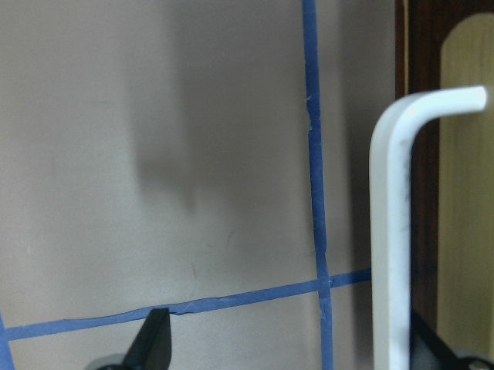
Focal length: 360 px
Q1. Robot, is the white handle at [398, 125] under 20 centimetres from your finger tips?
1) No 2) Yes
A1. 2

